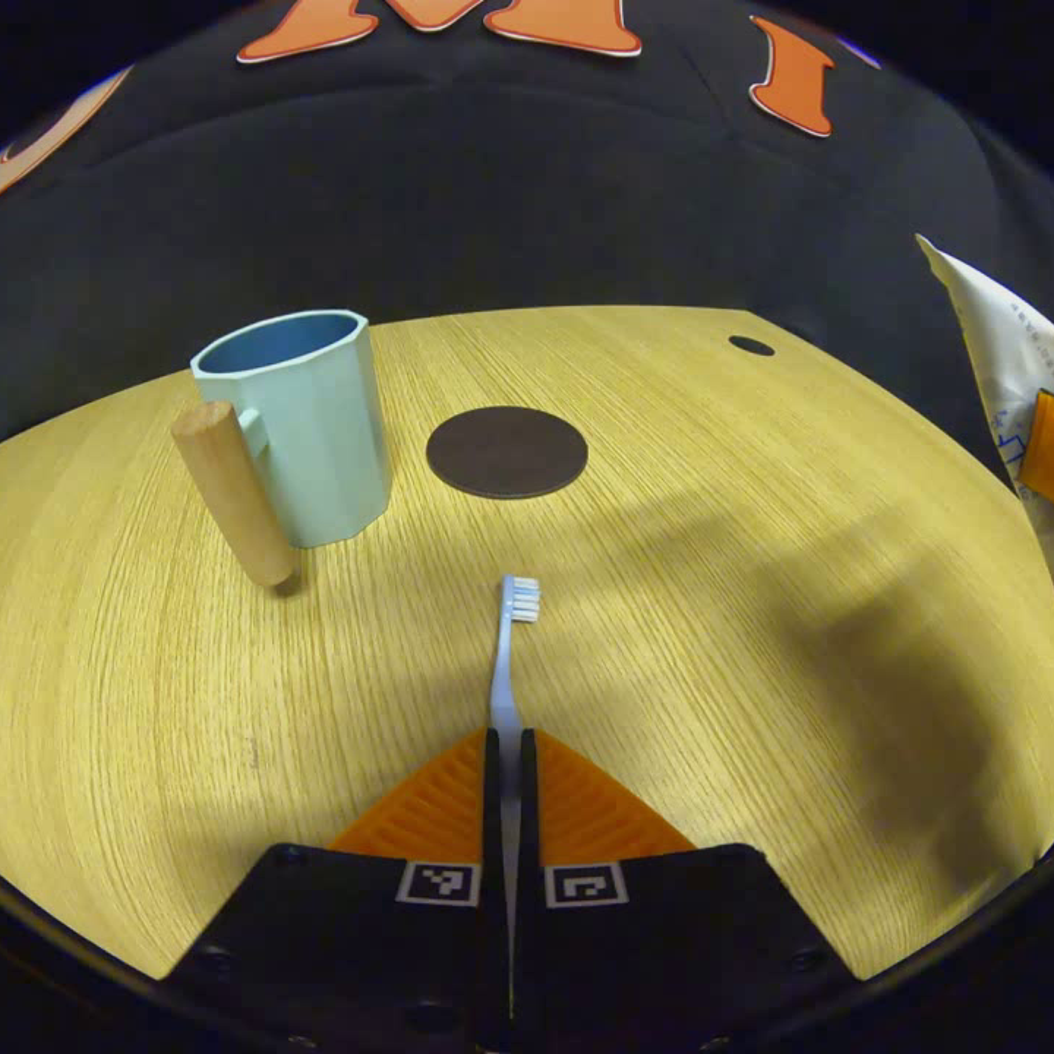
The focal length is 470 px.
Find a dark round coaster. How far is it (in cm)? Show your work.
Pixel: (508, 453)
Opposite edges: (426, 453), (587, 453)
Apparent size = 587 - 426 = 161 px
Real size ≈ 7.4 cm
Depth = focal length * real size / apparent size = 470 * 7.4 / 161 = 21.6 cm
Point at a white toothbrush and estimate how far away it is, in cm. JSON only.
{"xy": [508, 643], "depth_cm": 14.1}
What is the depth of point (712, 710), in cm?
12.7
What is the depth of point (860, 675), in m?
0.131
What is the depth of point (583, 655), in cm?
14.1
